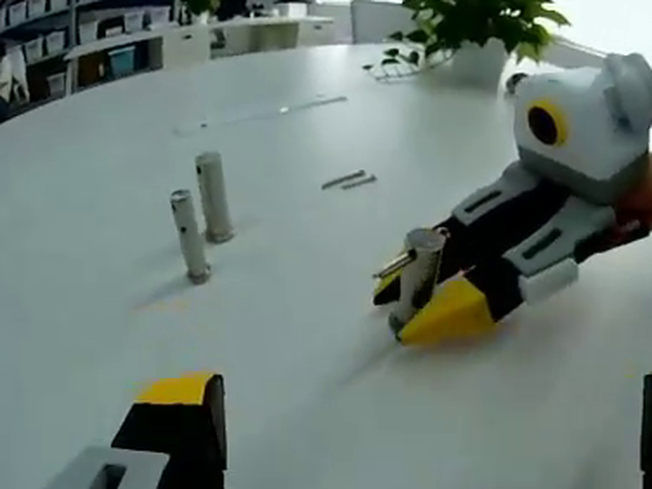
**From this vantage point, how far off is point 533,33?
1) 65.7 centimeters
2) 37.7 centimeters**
1) 65.7 centimeters

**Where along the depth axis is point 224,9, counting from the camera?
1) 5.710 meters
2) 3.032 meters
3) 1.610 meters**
2) 3.032 meters

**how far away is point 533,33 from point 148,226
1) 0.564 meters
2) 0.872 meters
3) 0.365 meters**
2) 0.872 meters

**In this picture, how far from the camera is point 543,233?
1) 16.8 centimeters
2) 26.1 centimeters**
1) 16.8 centimeters

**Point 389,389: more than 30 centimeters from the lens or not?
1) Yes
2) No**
2) No

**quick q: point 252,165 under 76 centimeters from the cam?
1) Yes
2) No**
1) Yes

